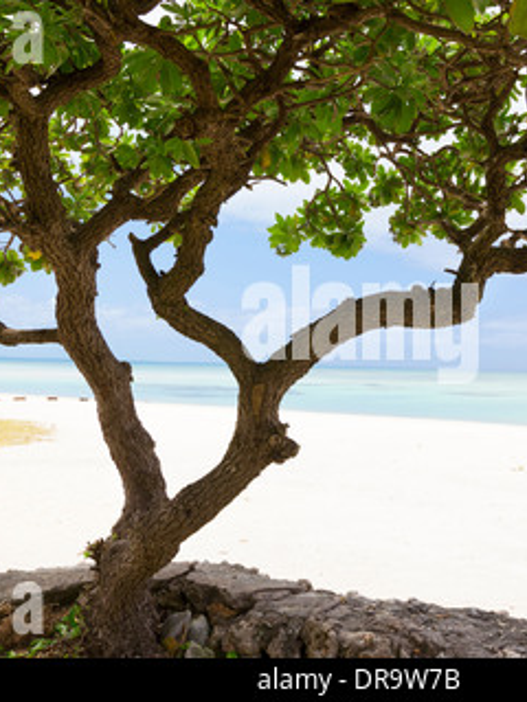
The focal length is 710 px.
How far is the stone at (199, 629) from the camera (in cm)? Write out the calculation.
Opposite edges: (203, 614), (198, 644)
Real size ≈ 14.1 cm
Apparent size = sqrt((203 - 198)^2 + (644 - 614)^2) = 30 px
Depth = focal length * real size / apparent size = 710 * 14.1 / 30 = 333.7 cm
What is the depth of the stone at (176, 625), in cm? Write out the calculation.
Opposite edges: (162, 625), (189, 625)
Real size ≈ 12.9 cm
Apparent size = 189 - 162 = 27 px
Depth = focal length * real size / apparent size = 710 * 12.9 / 27 = 339.2 cm
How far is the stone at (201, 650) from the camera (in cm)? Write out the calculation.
Opposite edges: (184, 653), (214, 654)
Real size ≈ 13.8 cm
Apparent size = sqrt((214 - 184)^2 + (654 - 653)^2) = 30 px
Depth = focal length * real size / apparent size = 710 * 13.8 / 30 = 326.6 cm
